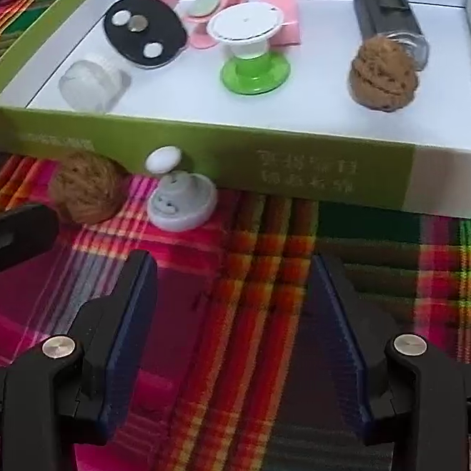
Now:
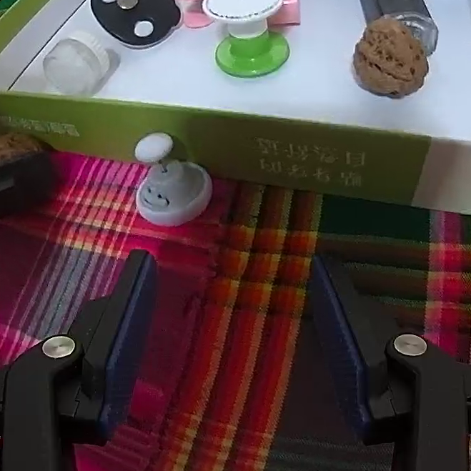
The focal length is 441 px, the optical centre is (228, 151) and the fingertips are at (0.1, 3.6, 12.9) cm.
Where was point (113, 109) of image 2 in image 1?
[126, 125]
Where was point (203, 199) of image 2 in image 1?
[209, 207]
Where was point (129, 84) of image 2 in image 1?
[140, 102]
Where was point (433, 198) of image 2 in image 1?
[422, 203]
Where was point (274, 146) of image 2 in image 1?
[274, 158]
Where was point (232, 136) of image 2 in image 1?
[235, 149]
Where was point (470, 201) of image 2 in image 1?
[457, 204]
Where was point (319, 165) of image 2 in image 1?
[314, 174]
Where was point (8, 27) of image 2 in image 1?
[24, 49]
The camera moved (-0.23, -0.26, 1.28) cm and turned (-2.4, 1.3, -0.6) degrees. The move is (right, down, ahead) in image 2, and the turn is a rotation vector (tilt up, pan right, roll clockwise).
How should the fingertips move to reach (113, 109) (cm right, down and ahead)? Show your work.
Same point in image 1: (126, 125)
Lens distortion: small
With the camera's turn undone = (126, 125) rotated by (2.4, -1.3, 0.6) degrees = (115, 105)
Disparity in y = 105 - 109 = -4 px, too small to triangulate
Depth ≈ 14.2 cm
Right of the camera = (x - centre x) * depth / focal length = (113 - 228) * 14.2 / 441 = -3.7 cm
Down from the camera = (y - centre y) * depth / focal length = (109 - 151) * 14.2 / 441 = -1.4 cm
From the fingertips = (right, down, depth) - fingertips = (-3.7, -1.4, 14.2) - (0.1, 3.6, 12.9) = (-3.8, -5.0, 1.3) cm
Is that point where the fingertips would close? no
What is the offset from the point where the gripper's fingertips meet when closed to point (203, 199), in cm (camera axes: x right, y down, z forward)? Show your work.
Same point in image 1: (209, 207)
Lens distortion: small
With the camera's turn undone = (209, 207) rotated by (2.4, -1.3, 0.6) degrees = (199, 188)
Disparity in y = 188 - 199 = -11 px
Pixels from centre = 188 - 151 = 37 px
Depth = (focal length * move down - pixels from centre * move ahead) / disparity = (441 * (-0.26) - 37 * 1.28) / (-11) = (-114.66 - 47.36) / (-11) = -162.02 / (-11) = 14.7 cm
Right of the camera = (x - centre x) * depth / focal length = (203 - 228) * 14.7 / 441 = -0.8 cm
Down from the camera = (y - centre y) * depth / focal length = (199 - 151) * 14.7 / 441 = 1.6 cm
From the fingertips = (right, down, depth) - fingertips = (-0.8, 1.6, 14.7) - (0.1, 3.6, 12.9) = (-0.9, -2.0, 1.8) cm
Is that point where the fingertips would close? no
